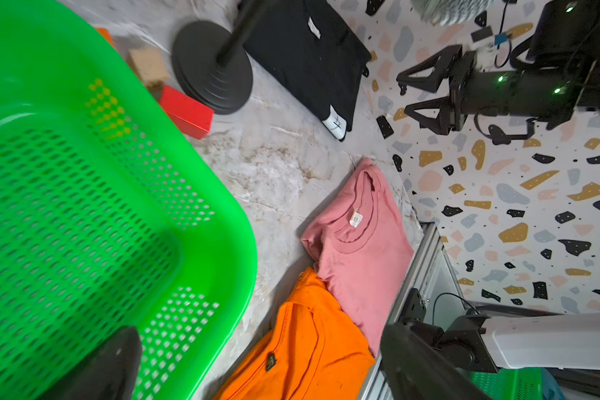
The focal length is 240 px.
What left-right shift would put the TCP in line with the green perforated plastic basket at pixel [84, 231]? Answer in a sentence. Relative to the jaws, the side-to-side position of the green perforated plastic basket at pixel [84, 231] is 16.2 cm to the left.
What left-right shift would put the TCP in line with the white sticker at pixel [356, 218]? Answer in a sentence. Relative to the jaws, the side-to-side position of the white sticker at pixel [356, 218] is 16.0 cm to the right.
What left-right shift would put the TCP in line with the pink t-shirt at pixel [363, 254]? Answer in a sentence. Relative to the jaws, the side-to-side position of the pink t-shirt is 17.7 cm to the right.
Along the approach vector, what's the offset from the TCP to the white sticker at pixel [356, 218]? Answer in a sentence. The fingertips would draw even with the white sticker at pixel [356, 218] after a forward move of 29.8 cm.
Going 5.4 cm along the direction the fingers point: short of the green perforated plastic basket at pixel [84, 231] still? Return a boolean. True
Measured only along the gripper's pointing direction, how far away from the fingertips is the pink t-shirt? Answer in a sentence. Only counting the approach direction, the pink t-shirt is forward of the fingertip plane by 28.0 cm.
